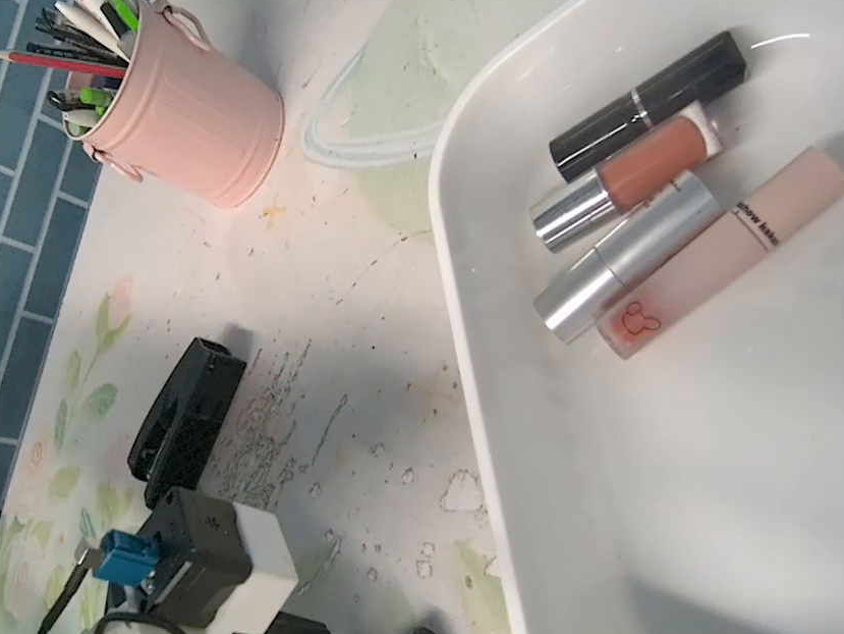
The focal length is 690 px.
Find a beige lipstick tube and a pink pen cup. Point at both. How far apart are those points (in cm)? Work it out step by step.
Beige lipstick tube: at (811, 181), depth ≈ 24.4 cm
Pink pen cup: at (193, 122), depth ≈ 44.0 cm
Difference across the image ≈ 26.7 cm
Depth difference = 44.0 − 24.4 = 19.6 cm
Total distance = √(difference across the image² + depth difference²) = √(26.7² + 19.6²) = 33.1 cm
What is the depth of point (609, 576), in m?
0.265
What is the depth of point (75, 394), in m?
0.601
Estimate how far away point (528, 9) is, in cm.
36.2
